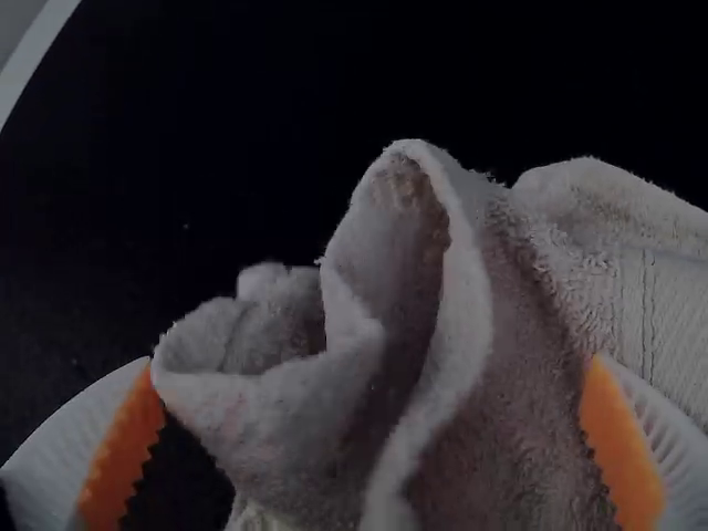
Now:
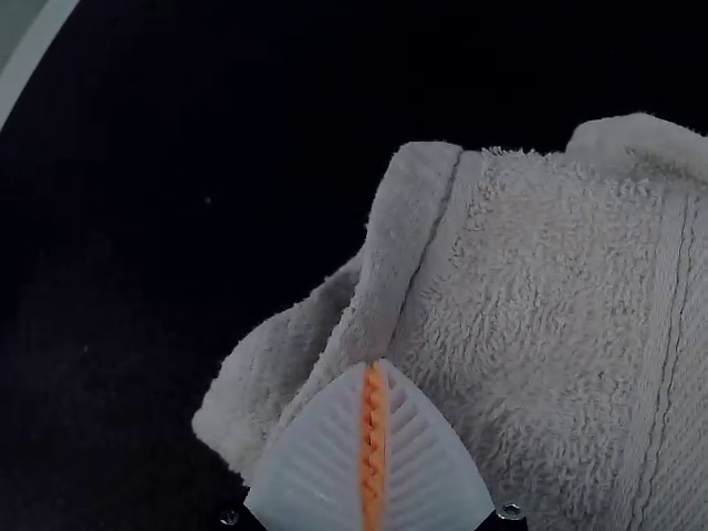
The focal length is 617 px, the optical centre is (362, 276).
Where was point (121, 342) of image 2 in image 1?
[106, 356]
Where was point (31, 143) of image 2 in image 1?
[24, 157]
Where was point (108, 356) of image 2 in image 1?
[95, 369]
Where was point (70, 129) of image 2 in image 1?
[60, 147]
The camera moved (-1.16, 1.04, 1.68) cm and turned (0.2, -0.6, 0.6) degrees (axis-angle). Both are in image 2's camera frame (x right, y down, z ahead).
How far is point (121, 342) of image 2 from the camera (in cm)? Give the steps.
In image 1: (106, 356)
Lens distortion: too large to triangulate
Estimated depth ~ 22.3 cm
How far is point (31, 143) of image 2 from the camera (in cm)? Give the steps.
In image 1: (24, 157)
Lens distortion: too large to triangulate
Estimated depth ~ 35.3 cm
